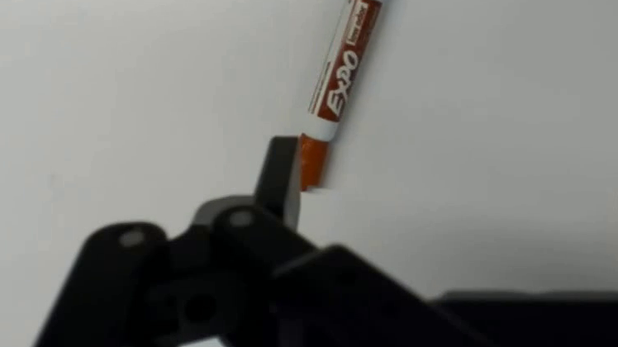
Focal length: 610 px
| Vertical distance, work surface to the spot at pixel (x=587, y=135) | 0.0 in. |
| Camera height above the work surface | 12.4 in. |
